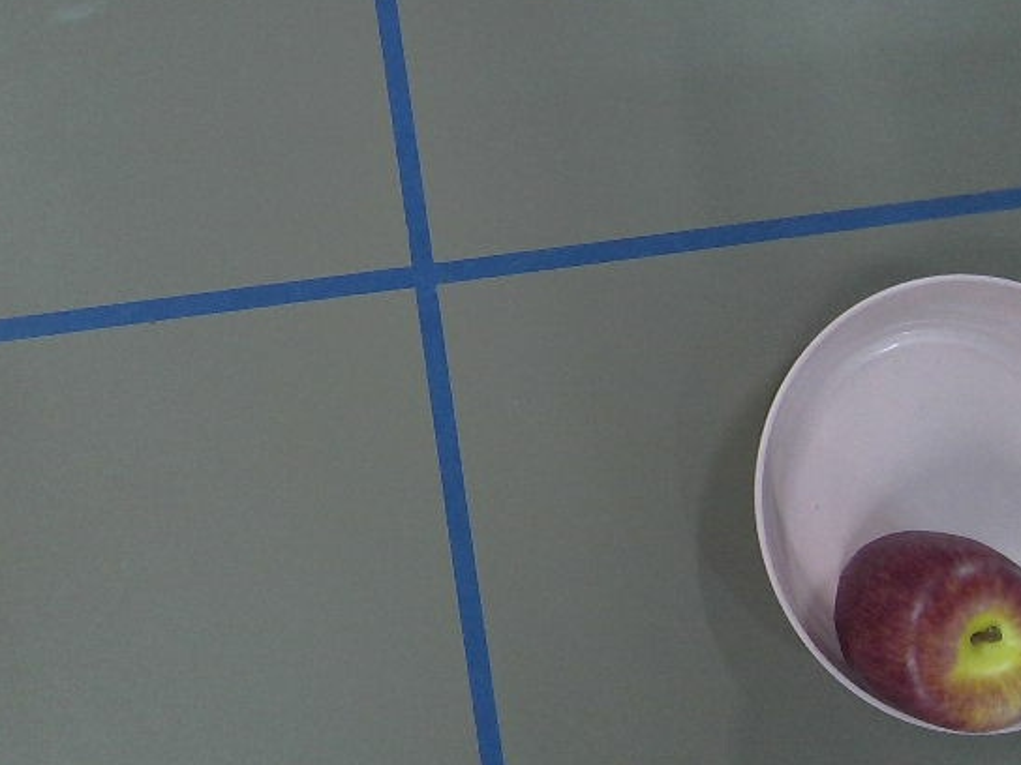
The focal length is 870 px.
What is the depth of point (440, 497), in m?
0.392
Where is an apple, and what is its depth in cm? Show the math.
Position in the image: (946, 629)
Edges: (916, 716), (974, 540)
Size in pixels = √((974 − 916)² + (716 − 540)²) = 185 px
Actual size ≈ 7.3 cm
Distance = focal length × actual size / size in pixels = 870 × 7.3 / 185 = 34.3 cm
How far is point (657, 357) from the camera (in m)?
0.406
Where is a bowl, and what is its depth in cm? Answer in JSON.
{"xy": [937, 407], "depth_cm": 40.7}
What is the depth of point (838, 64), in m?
0.426
